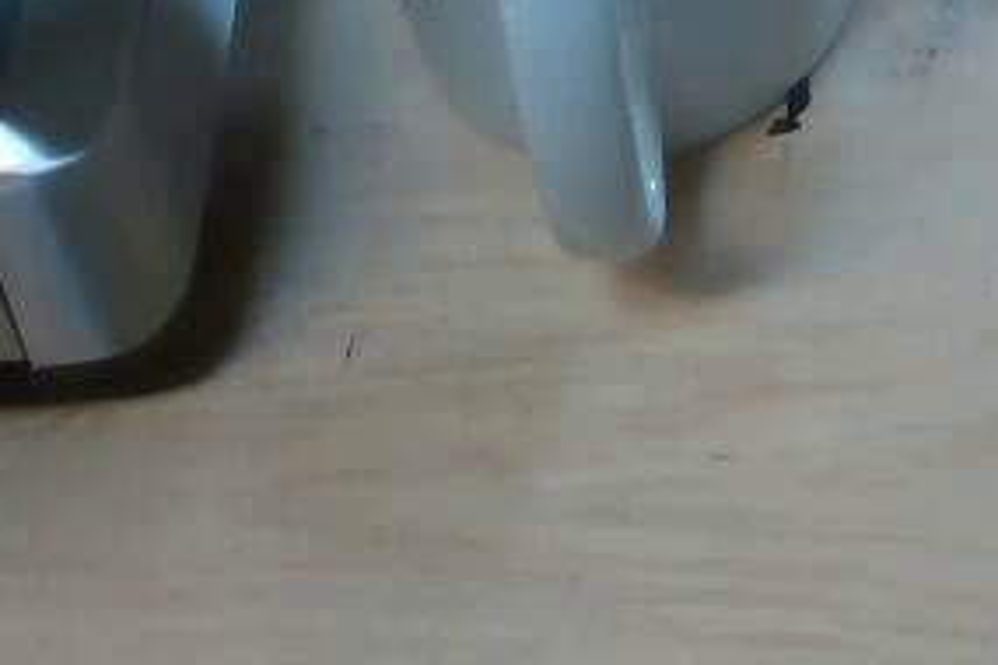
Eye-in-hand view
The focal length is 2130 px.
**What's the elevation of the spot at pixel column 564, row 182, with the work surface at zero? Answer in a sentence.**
Its height is 0.045m.

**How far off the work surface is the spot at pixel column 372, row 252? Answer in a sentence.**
Its height is 0.000m.

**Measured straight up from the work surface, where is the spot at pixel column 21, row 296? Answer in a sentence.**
It's 0.031m up.

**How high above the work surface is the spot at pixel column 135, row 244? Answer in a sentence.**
It's 0.032m up.

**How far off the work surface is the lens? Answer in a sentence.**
It's 0.276m up.

